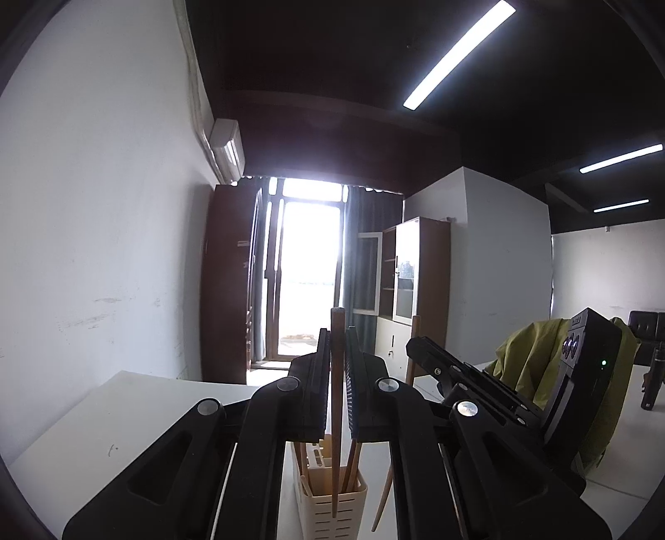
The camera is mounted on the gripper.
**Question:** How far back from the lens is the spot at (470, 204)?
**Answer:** It's about 2.16 m away.

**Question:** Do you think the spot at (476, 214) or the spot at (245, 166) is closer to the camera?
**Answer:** The spot at (476, 214), it seems.

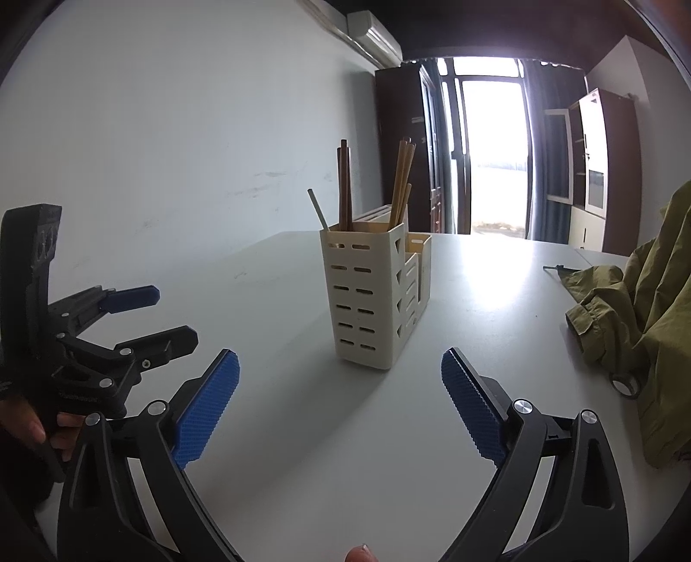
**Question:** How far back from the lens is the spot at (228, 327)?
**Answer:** It's about 0.42 m away.

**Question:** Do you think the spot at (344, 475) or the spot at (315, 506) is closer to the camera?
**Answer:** The spot at (315, 506), it seems.

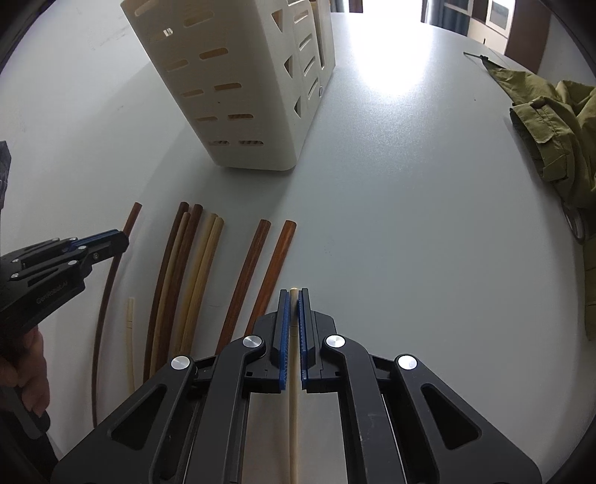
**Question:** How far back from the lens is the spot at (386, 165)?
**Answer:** It's about 0.16 m away.

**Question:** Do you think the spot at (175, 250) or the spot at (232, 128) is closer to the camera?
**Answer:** The spot at (232, 128), it seems.

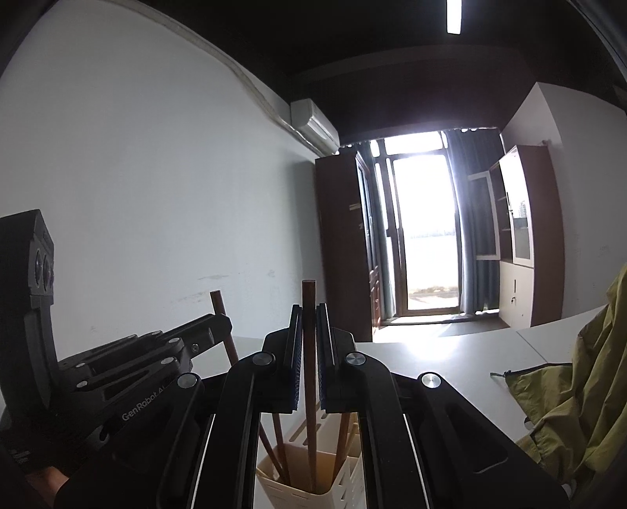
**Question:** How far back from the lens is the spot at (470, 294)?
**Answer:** It's about 2.49 m away.

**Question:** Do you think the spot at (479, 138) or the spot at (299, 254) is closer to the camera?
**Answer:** The spot at (299, 254), it seems.

